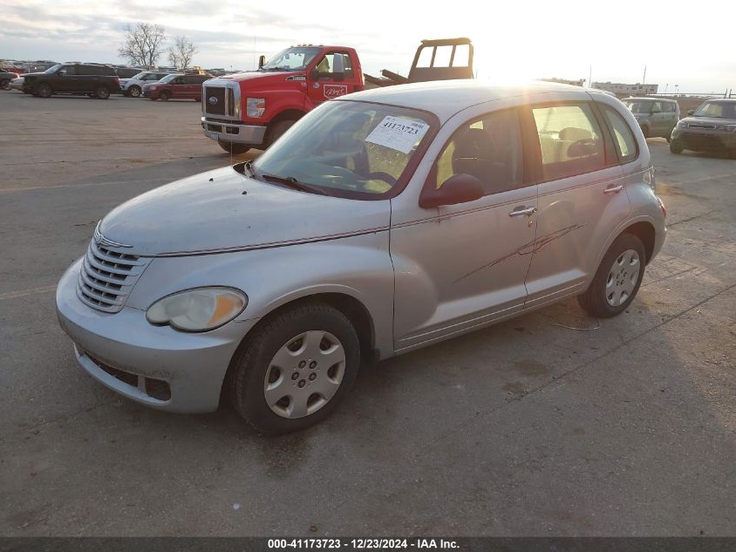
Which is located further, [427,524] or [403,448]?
[403,448]

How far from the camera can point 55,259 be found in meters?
5.59

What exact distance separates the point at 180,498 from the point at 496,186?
8.05ft

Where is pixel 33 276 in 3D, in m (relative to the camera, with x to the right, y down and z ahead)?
(-2.77, 0.01, 5.12)

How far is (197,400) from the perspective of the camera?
2841 mm

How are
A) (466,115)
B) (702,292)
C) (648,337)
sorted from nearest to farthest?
(466,115) → (648,337) → (702,292)

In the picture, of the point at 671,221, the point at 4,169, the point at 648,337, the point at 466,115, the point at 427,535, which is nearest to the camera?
the point at 427,535

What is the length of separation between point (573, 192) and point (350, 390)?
1.99 m

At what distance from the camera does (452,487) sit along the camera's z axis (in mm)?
2801

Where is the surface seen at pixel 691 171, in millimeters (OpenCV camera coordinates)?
(7217, -2338, 13810)

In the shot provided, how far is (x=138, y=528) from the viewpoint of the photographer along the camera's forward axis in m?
2.47

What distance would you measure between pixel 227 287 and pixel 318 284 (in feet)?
1.41

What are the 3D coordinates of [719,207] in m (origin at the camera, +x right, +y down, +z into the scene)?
(5.47, -1.06, 9.61)

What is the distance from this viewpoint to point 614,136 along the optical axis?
14.9 feet

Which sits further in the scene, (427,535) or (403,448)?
(403,448)

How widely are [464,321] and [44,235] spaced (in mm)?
4727

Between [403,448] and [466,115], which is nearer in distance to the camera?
[403,448]

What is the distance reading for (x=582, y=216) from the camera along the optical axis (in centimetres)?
421

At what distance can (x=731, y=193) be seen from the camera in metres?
11.1

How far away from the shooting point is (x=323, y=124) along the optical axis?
4.10 meters

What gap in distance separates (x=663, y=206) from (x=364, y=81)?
33.6 feet

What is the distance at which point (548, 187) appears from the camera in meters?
3.97

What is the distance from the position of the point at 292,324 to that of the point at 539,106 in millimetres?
2270
